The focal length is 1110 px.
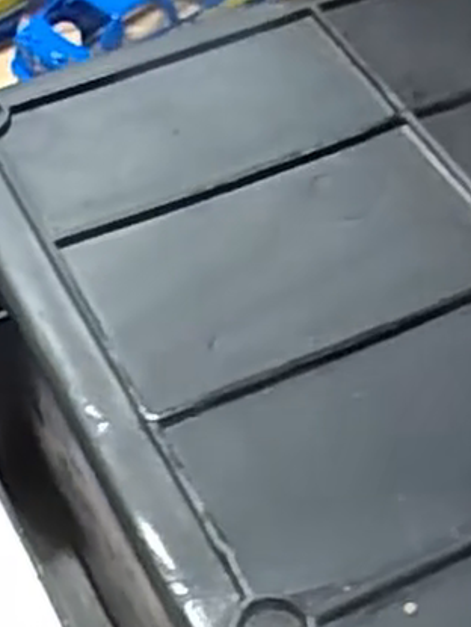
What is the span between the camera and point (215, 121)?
35.1 cm

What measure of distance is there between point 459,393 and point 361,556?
0.184ft

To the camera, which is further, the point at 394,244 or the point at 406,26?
the point at 406,26

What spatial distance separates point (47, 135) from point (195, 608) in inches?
6.49

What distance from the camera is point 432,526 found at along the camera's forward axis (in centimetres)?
26.4

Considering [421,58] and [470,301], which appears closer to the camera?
[470,301]

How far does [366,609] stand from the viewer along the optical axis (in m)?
0.249

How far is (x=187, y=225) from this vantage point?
32.5 centimetres

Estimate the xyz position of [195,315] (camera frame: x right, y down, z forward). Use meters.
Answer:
(-0.011, 0.001, 0.302)

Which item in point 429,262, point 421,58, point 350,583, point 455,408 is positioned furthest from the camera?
point 421,58

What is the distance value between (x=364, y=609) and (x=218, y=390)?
0.069m

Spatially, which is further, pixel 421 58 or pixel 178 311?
pixel 421 58

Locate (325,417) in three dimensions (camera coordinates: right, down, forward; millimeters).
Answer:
(23, 27, 284)

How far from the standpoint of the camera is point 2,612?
357 mm

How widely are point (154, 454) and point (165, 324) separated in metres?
0.041

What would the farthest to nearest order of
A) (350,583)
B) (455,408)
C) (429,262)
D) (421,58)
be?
(421,58) → (429,262) → (455,408) → (350,583)

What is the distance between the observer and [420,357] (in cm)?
29.7

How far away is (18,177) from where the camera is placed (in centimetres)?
33.3

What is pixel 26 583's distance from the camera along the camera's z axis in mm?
370

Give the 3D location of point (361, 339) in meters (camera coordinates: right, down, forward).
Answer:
(0.034, 0.007, 0.301)

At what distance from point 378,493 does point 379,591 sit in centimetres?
2.6

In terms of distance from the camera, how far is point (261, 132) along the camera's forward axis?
1.138 ft

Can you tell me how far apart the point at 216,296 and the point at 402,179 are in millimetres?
73
